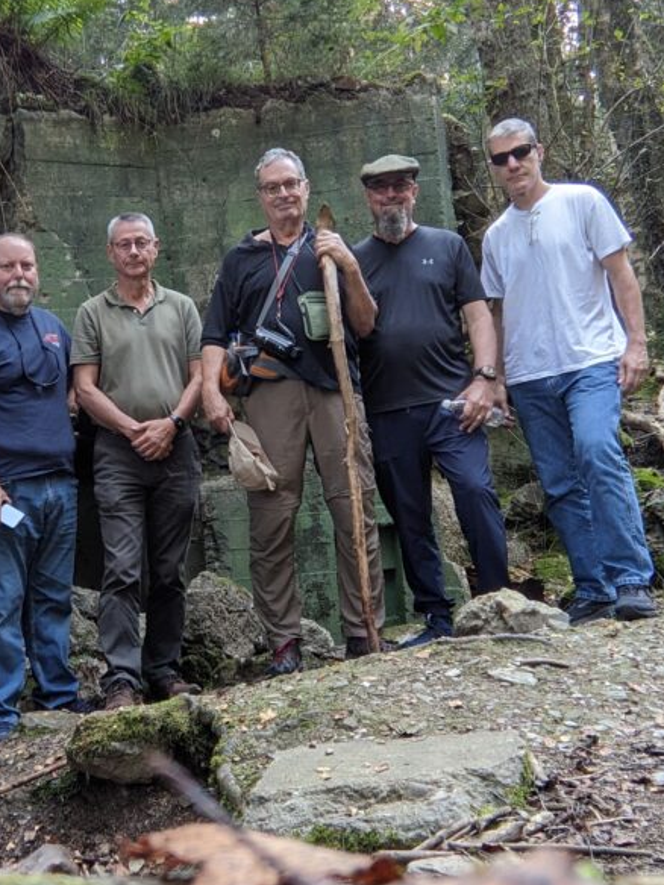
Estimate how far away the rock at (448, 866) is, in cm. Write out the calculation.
Edges: (406, 864), (480, 864)
Physical size ≈ 16.2 cm
Apparent size = 480 - 406 = 74 px
Focal length ≈ 1130 px
Distance = focal length * physical size / apparent size = 1130 * 16.2 / 74 = 247.4 cm
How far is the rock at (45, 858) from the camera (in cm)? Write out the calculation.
Edges: (12, 869), (79, 869)
Physical size ≈ 16.8 cm
Apparent size = 79 - 12 = 67 px
Distance = focal length * physical size / apparent size = 1130 * 16.8 / 67 = 283.3 cm
